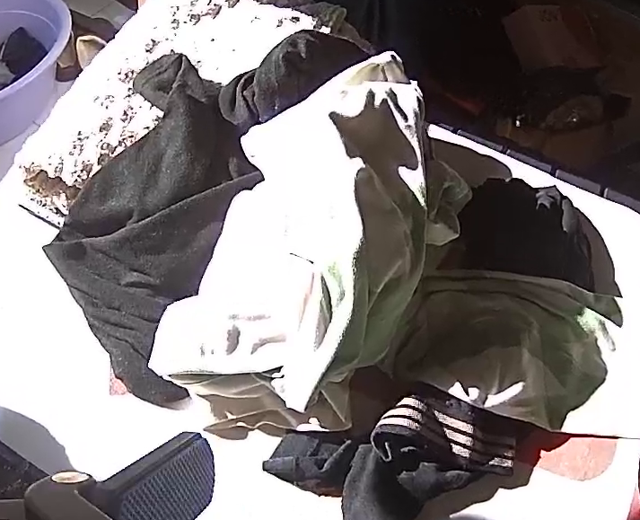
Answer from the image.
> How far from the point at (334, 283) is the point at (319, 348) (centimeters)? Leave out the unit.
4.5
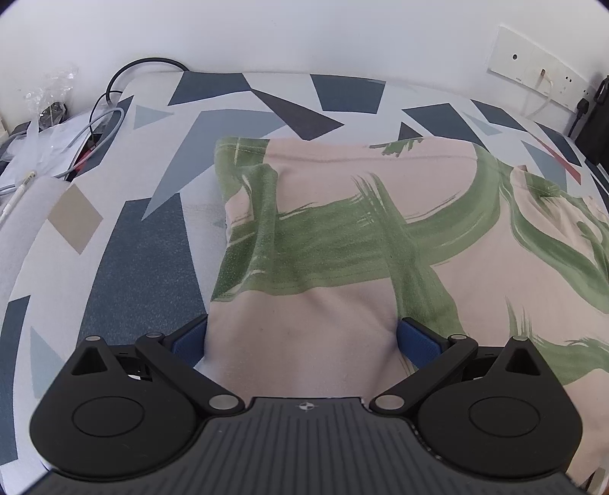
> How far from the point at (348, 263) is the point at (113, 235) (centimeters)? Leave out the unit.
18.3
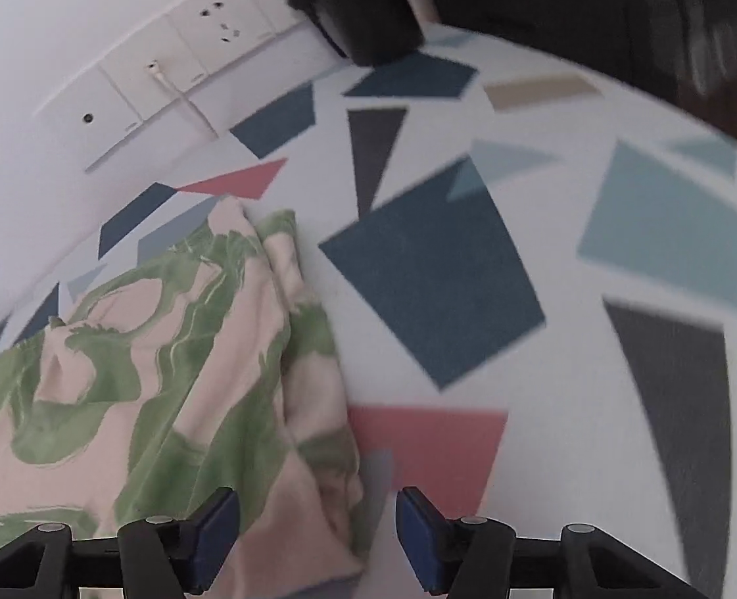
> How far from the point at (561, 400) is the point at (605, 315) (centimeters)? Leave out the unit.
4.9
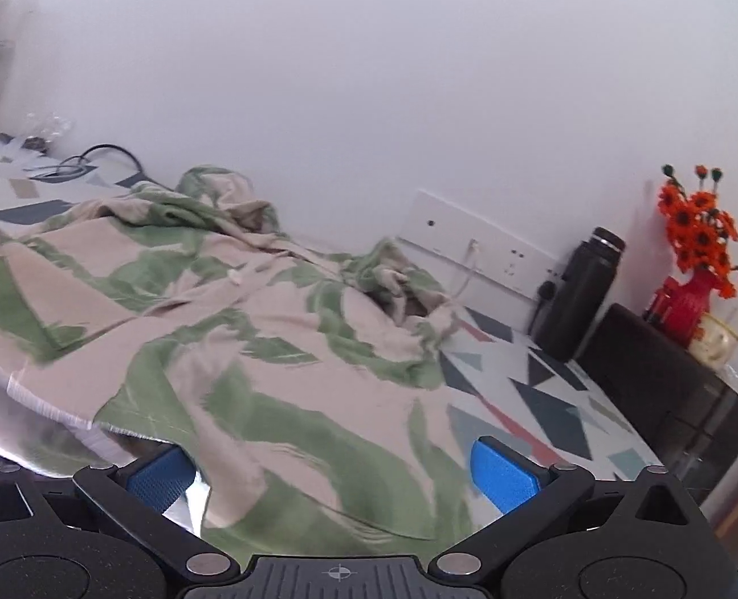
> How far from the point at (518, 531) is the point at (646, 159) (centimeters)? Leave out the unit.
90.7
